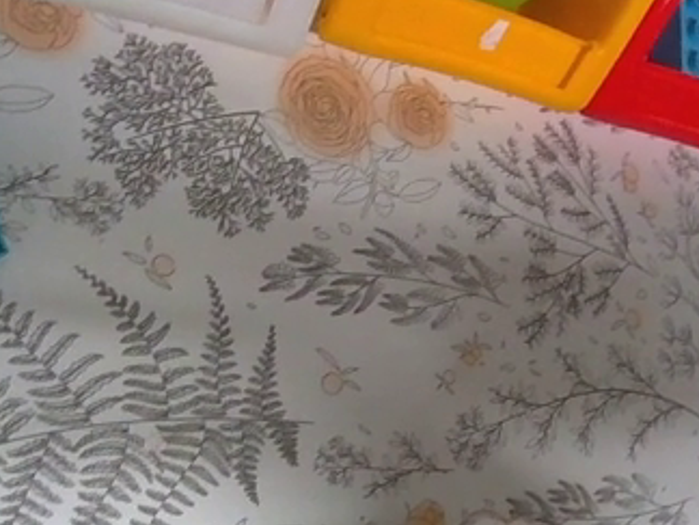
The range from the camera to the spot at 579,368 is 36cm.
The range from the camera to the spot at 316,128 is 32cm.
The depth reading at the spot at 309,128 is 32cm.
